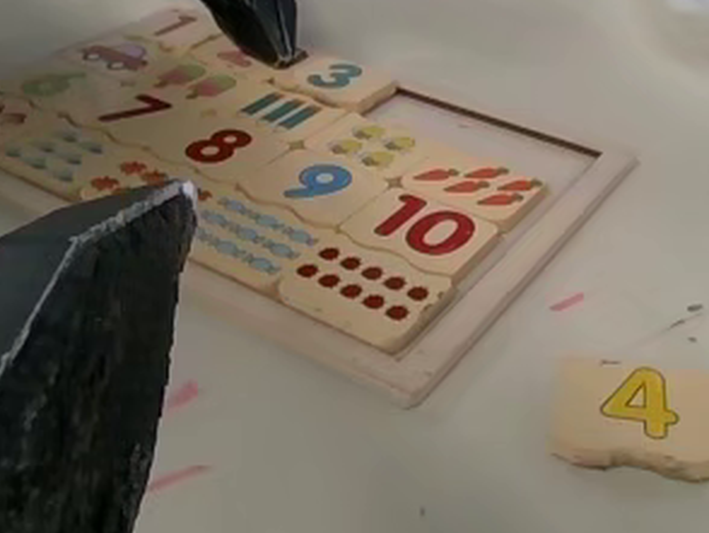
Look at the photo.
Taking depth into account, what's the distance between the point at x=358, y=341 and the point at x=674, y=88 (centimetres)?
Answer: 17.9
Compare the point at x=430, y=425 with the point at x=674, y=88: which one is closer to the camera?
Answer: point at x=430, y=425
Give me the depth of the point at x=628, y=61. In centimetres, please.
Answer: 35.0
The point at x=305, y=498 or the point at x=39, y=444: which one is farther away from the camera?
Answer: point at x=305, y=498
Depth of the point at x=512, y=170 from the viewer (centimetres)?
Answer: 27.6
